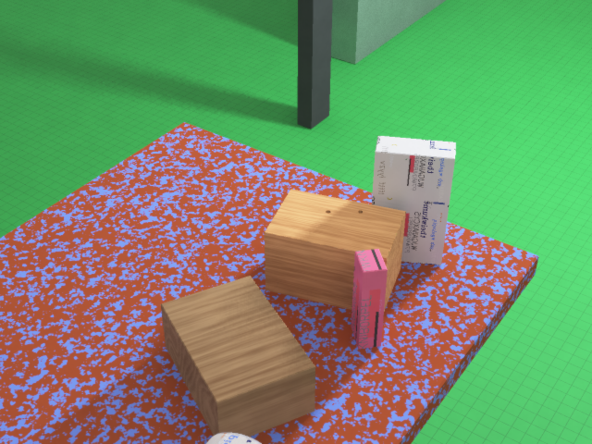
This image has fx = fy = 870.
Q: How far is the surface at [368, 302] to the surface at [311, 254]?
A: about 86 mm
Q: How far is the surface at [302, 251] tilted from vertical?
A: about 0°
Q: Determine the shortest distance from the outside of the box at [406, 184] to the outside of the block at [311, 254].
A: about 5 mm
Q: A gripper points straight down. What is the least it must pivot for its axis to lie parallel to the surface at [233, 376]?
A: about 90°
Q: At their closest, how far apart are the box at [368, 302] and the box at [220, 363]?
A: about 73 mm
